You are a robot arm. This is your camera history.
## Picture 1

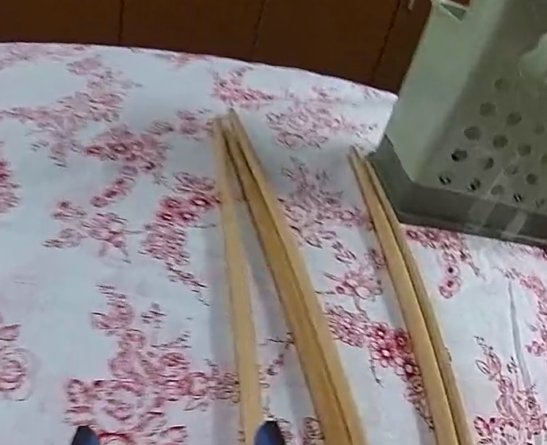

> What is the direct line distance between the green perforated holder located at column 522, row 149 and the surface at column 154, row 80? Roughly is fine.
0.21 m
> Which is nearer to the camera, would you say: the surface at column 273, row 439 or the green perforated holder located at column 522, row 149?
The surface at column 273, row 439 is closest.
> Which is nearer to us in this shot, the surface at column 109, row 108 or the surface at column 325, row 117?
Looks like the surface at column 109, row 108.
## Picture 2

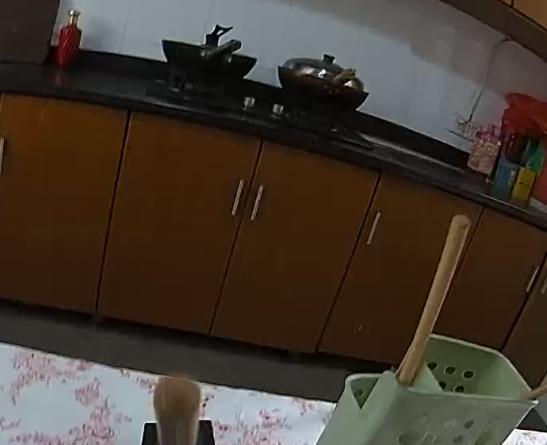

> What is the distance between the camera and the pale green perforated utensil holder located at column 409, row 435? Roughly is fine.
Around 0.27 m.
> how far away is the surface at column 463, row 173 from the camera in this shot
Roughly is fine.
Depth: 1.95 m.
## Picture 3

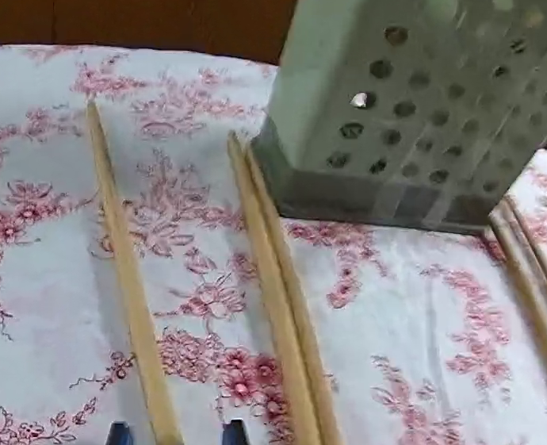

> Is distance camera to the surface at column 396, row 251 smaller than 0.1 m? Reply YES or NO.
NO
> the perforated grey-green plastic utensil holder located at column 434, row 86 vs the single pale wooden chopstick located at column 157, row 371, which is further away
The perforated grey-green plastic utensil holder.
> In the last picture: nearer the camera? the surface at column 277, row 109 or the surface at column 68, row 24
It looks like the surface at column 277, row 109 is nearer.
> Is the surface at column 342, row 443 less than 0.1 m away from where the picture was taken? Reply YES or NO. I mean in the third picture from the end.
NO
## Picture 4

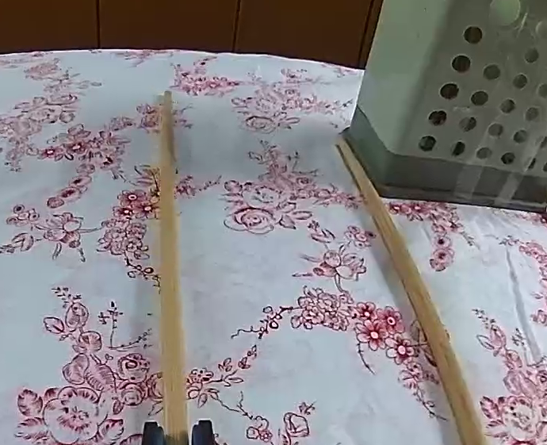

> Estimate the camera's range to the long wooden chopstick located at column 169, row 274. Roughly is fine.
The depth is 0.16 m.
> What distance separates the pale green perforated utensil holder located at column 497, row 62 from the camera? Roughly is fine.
It's 0.19 m away.
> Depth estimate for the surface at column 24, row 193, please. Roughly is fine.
Around 0.18 m.
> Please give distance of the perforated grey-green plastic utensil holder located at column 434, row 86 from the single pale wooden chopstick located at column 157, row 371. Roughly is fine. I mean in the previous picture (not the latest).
Roughly 0.14 m.
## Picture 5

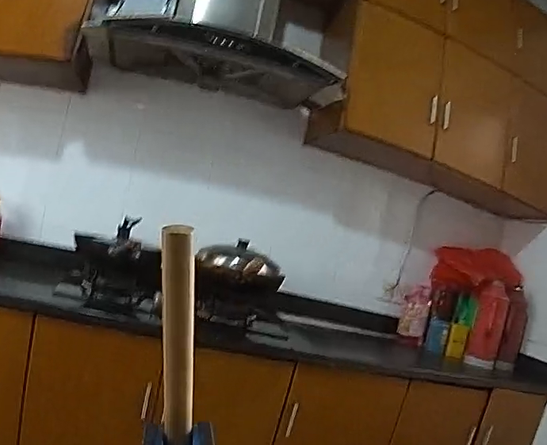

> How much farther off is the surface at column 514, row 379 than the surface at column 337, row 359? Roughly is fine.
Close to 0.30 m.
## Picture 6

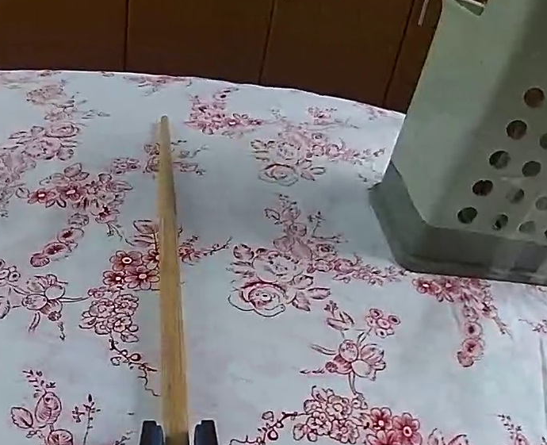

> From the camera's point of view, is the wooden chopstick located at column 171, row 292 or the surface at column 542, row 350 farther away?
That would be the surface at column 542, row 350.
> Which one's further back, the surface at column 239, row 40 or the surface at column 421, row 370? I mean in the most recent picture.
Looks like the surface at column 239, row 40.
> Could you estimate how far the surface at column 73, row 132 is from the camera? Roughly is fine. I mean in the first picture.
Estimated at 0.23 m.
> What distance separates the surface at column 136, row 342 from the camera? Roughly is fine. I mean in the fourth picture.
About 0.14 m from the camera.
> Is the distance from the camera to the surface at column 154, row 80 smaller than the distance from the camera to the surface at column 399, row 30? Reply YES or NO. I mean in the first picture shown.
YES
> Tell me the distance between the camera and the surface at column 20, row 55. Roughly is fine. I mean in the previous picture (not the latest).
The surface at column 20, row 55 sits about 1.36 m away.
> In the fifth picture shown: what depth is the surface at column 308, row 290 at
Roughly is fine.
2.00 m.
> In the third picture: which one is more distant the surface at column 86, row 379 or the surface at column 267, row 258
I think the surface at column 267, row 258.
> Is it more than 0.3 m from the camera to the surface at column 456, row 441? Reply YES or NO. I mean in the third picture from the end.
NO
